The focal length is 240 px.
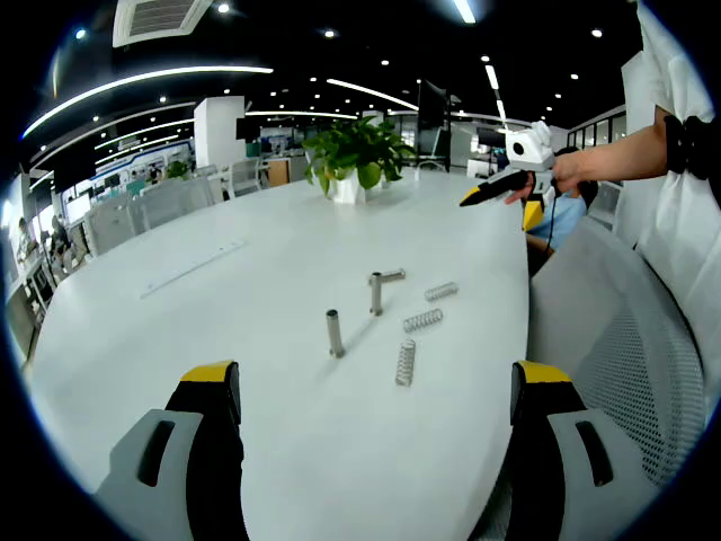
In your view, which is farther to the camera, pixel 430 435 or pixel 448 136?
pixel 448 136

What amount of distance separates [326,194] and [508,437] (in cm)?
79.8

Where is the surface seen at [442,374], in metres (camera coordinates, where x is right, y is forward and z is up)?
(0.073, 0.218, -0.112)

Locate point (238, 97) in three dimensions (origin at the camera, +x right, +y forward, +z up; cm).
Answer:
(-330.2, 417.8, 417.9)

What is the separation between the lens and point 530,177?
0.320m

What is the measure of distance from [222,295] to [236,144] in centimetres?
607.6

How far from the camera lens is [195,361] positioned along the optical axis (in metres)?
0.210

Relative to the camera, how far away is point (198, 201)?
87.7cm

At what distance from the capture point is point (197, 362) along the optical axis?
0.209m

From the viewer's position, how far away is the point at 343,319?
294 mm

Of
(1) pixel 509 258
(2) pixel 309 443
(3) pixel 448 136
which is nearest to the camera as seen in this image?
(2) pixel 309 443

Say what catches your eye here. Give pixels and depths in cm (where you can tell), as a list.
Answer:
- pins (335, 334): 22.3 cm
- mesh chair (631, 339)

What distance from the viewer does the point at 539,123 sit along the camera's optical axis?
259 millimetres

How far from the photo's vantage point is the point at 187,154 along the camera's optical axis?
433.7cm

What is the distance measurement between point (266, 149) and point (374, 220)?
6.395 m

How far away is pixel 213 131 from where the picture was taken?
409.7 cm

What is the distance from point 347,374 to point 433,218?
1.788 feet

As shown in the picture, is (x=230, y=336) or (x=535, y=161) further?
(x=535, y=161)
